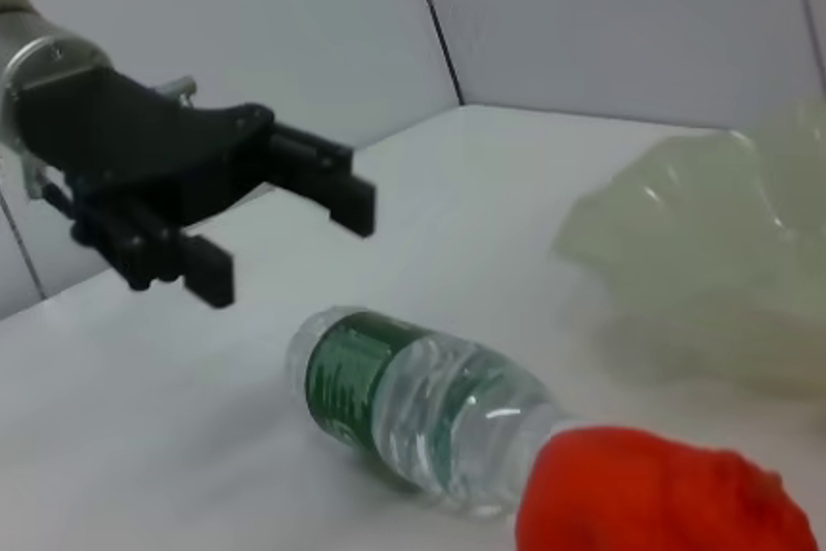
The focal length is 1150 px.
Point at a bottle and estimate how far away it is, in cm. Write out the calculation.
Position in the image: (425, 408)
Edge pixels: (382, 462), (460, 339)
Size in the image = √((460 − 382)² + (462 − 339)²) = 146 px
Real size ≈ 5.8 cm
Depth = focal length × real size / size in the image = 1150 × 5.8 / 146 = 45.7 cm
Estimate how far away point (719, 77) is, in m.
0.731
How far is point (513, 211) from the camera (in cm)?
75.2
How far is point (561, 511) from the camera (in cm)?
34.1
